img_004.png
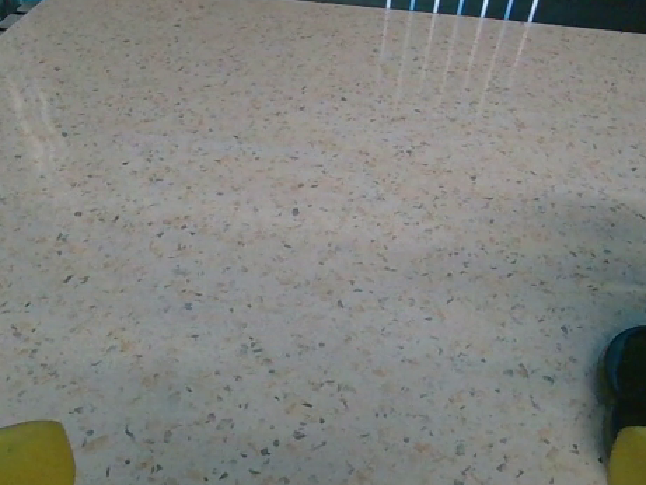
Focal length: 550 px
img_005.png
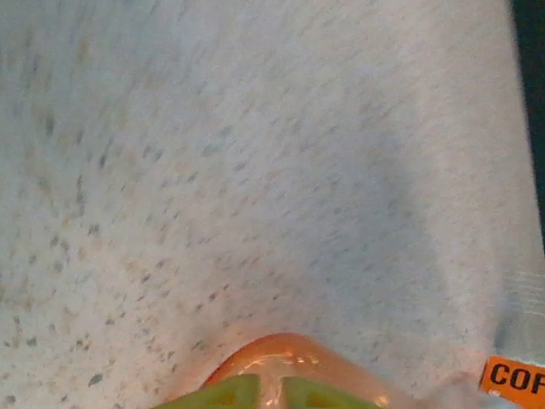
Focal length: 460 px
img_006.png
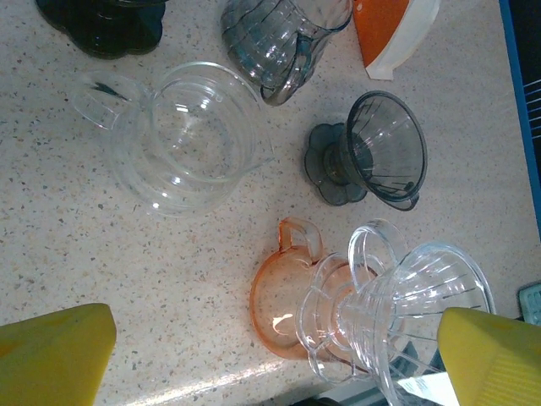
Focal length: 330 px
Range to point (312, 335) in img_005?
21.6 centimetres
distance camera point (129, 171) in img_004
27.3 centimetres
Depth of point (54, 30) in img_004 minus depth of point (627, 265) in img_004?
13.8 centimetres
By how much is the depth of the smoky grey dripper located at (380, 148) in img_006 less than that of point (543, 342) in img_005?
32.6 centimetres
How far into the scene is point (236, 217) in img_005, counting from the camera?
17.4 centimetres
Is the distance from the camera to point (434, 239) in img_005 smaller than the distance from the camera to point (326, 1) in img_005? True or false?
false
